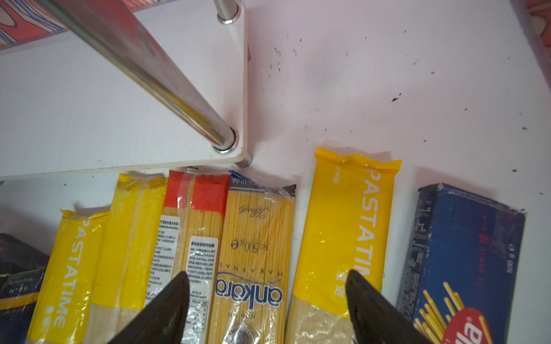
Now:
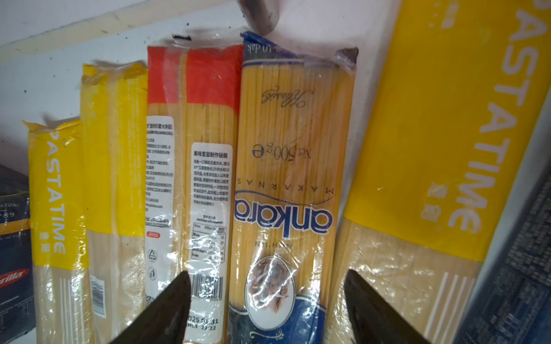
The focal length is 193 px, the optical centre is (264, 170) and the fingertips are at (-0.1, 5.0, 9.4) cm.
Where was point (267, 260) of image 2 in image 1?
[236, 328]
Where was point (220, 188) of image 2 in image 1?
[207, 269]
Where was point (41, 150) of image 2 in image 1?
[70, 233]
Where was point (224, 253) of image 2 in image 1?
[205, 324]
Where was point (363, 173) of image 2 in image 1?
[301, 261]
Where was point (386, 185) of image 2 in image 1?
[314, 271]
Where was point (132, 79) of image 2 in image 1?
[155, 189]
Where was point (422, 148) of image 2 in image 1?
[331, 248]
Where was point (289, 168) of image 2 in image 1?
[254, 257]
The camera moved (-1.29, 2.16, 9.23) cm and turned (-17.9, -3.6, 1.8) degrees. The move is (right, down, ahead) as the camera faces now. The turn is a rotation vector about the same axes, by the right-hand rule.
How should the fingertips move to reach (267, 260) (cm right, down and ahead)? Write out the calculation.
Same point in image 1: (236, 328)
Lens distortion: small, but non-square pixels can throw off triangulation
Estimated depth ≈ 15.1 cm
Right of the camera ≈ 0.3 cm
Down from the camera ≈ 6.5 cm
Offset = (right, down, depth) - fingertips = (0.3, 6.5, 15.1) - (-0.1, 5.0, 9.4) = (0.4, 1.5, 5.7) cm
Is that point where the fingertips would close? no
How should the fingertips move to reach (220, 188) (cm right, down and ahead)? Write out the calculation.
Same point in image 1: (207, 269)
Lens distortion: small, but non-square pixels can throw off triangulation
Estimated depth ≈ 15.9 cm
Right of the camera ≈ -3.6 cm
Down from the camera ≈ 1.3 cm
Offset = (right, down, depth) - fingertips = (-3.6, 1.3, 15.9) - (-0.1, 5.0, 9.4) = (-3.5, -3.7, 6.5) cm
Is that point where the fingertips would close? no
